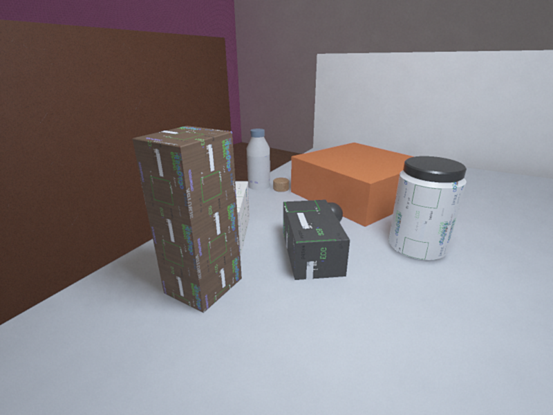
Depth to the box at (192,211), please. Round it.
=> approximately 13 inches
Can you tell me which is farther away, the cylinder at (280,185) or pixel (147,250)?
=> the cylinder at (280,185)
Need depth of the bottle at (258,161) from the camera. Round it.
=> approximately 27 inches
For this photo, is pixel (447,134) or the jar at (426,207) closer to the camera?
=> the jar at (426,207)
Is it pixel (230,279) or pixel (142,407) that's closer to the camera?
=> pixel (142,407)
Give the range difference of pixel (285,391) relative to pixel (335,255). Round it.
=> approximately -5 inches
